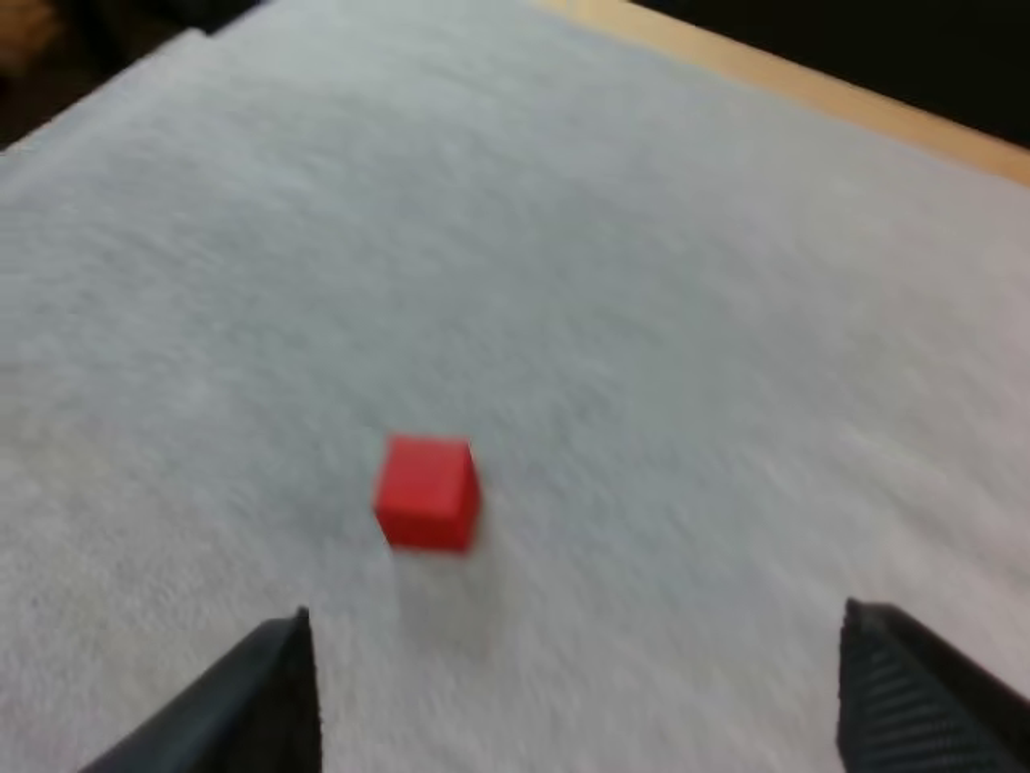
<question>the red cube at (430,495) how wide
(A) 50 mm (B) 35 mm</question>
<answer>A</answer>
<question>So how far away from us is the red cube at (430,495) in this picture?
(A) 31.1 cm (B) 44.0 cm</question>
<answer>B</answer>
